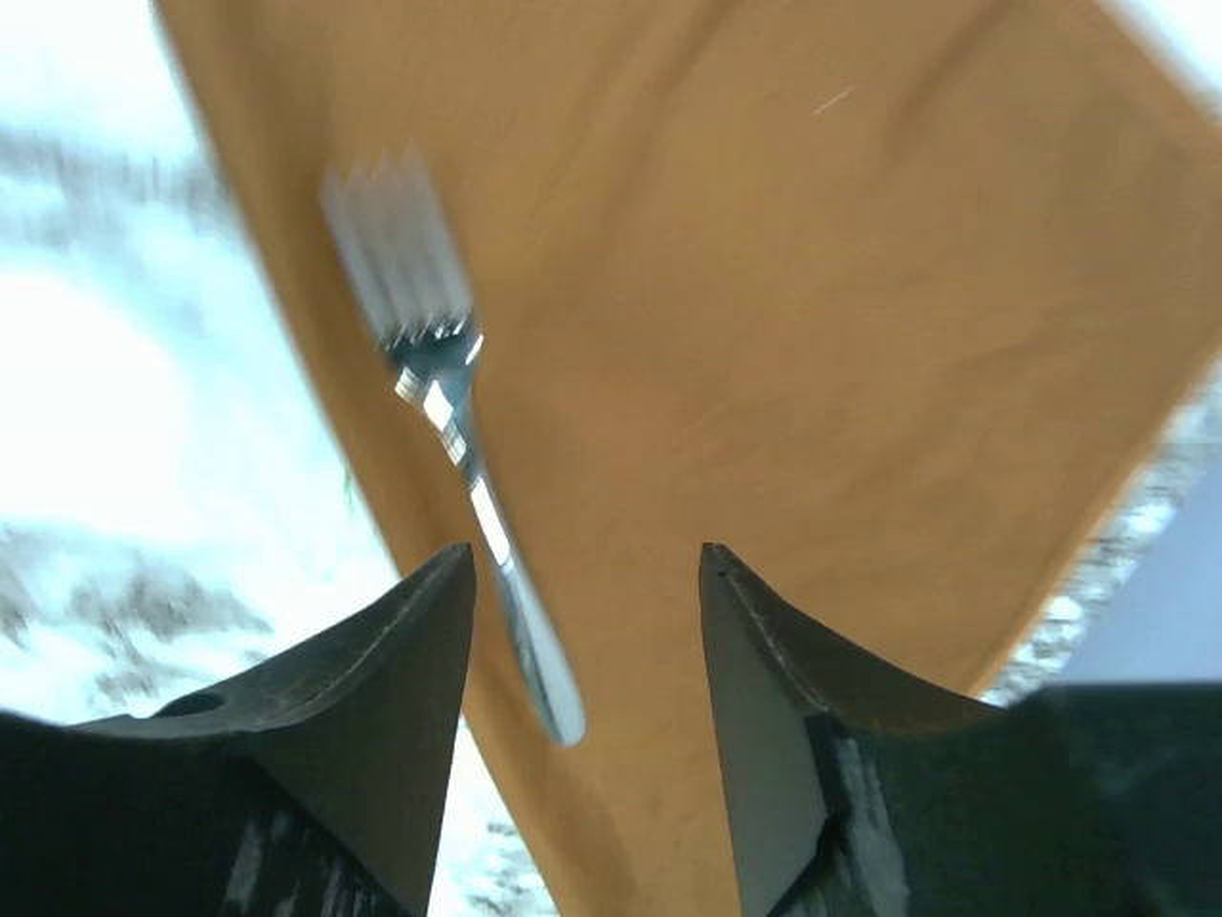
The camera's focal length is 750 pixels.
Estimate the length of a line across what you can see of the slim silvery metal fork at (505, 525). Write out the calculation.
Actual span ~ 18.8 cm
Opposite edges: (367, 172), (584, 727)
Apparent span = sqrt((584 - 367)**2 + (727 - 172)**2) = 596 px
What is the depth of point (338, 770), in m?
0.076
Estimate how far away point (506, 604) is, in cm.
23.8
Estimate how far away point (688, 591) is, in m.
0.255
